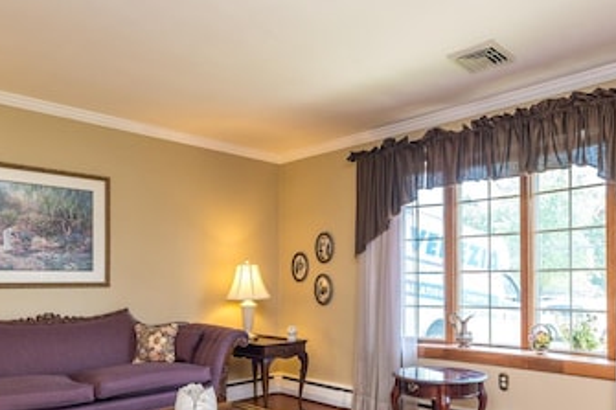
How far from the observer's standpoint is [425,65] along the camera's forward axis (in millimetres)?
3424

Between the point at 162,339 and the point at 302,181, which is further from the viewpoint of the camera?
the point at 302,181

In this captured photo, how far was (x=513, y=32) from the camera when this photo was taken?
2.93 meters

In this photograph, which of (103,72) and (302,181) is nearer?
(103,72)

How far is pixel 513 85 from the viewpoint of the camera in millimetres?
3664

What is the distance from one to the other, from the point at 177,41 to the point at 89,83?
106 centimetres

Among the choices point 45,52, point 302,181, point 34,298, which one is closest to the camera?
point 45,52

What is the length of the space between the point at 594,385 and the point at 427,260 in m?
1.65

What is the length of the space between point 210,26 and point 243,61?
0.46m

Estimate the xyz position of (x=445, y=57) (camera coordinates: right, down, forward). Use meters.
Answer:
(0.89, -0.91, 3.30)

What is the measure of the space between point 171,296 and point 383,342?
2.03 m

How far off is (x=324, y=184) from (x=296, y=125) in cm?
75

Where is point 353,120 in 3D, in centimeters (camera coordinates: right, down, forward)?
(43, -71, 457)

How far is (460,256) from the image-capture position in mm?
4093

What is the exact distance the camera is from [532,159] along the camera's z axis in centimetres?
351

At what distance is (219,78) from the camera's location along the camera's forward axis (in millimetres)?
3768

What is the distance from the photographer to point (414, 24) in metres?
2.92

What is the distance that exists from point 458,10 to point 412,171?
1709 mm

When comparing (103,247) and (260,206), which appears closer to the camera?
(103,247)

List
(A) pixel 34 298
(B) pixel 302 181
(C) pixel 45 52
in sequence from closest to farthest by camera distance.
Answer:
(C) pixel 45 52 < (A) pixel 34 298 < (B) pixel 302 181

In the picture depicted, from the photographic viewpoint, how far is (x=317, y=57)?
3400 mm

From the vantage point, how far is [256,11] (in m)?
2.88

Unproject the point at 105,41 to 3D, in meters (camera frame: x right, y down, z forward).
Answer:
(-1.15, -0.93, 3.30)
